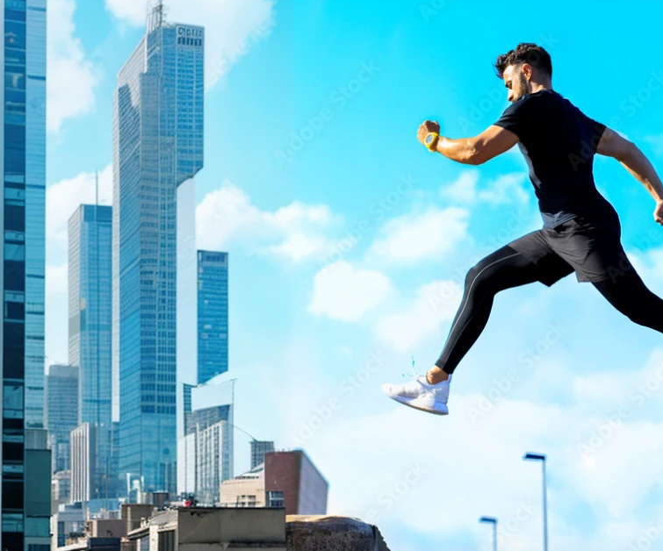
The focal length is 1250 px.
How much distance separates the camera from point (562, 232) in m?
5.55

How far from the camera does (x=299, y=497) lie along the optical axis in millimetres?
9939

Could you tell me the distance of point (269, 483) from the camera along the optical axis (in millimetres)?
12740

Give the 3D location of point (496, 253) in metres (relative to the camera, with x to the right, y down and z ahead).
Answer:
(0.77, -0.10, 5.83)

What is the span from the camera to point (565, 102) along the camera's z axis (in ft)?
18.5

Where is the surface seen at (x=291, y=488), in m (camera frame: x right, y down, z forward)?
(-0.34, 1.80, 10.60)

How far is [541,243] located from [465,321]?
0.53m

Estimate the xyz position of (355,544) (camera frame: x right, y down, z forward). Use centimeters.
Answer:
(11, 123, 570)

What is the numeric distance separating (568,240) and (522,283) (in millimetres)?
364

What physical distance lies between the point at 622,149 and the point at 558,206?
18.9 inches

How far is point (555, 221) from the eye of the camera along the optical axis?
18.3 feet

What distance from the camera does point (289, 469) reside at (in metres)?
9.87

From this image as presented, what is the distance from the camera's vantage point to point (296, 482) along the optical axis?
399 inches

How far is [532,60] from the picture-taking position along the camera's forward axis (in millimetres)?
5794

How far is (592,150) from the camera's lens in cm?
561

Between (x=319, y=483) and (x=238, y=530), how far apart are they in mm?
9692

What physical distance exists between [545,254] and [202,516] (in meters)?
49.6
